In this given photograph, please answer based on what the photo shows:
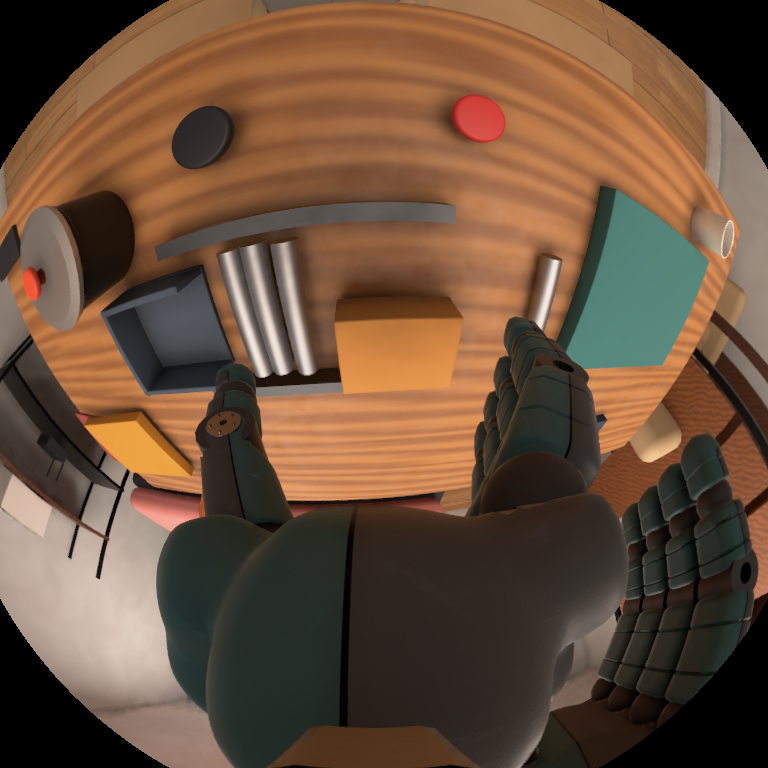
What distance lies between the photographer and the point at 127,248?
0.526ft

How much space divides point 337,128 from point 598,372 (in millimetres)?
530

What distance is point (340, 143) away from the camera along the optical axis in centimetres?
15.7

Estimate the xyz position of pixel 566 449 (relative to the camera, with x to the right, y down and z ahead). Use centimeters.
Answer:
(4.2, 1.5, 5.0)

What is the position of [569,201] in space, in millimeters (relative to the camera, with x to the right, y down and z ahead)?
(202, -199, 190)

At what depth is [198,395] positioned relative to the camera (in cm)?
33.3

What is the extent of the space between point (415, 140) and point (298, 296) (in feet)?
0.60

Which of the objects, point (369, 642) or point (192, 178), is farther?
point (192, 178)

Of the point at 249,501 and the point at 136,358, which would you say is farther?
the point at 136,358

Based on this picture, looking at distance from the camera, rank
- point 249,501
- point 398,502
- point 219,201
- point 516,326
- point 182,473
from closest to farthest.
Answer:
1. point 249,501
2. point 516,326
3. point 219,201
4. point 182,473
5. point 398,502

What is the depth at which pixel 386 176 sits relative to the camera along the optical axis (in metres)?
0.18

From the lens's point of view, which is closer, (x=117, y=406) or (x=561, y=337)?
(x=561, y=337)

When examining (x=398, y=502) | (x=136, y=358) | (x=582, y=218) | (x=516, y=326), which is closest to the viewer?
(x=516, y=326)

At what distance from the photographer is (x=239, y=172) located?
6.24 inches

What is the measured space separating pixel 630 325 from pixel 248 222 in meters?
0.50

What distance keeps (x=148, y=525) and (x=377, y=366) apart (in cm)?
332.8

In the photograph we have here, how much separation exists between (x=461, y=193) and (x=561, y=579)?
10.62 inches

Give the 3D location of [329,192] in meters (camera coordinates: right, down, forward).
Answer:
(-0.048, -0.168, 0.188)

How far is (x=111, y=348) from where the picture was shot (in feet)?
0.82

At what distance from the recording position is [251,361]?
27.6 cm

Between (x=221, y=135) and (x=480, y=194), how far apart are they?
23.4 cm

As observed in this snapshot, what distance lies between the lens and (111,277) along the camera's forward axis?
15.6cm

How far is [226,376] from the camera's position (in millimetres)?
148
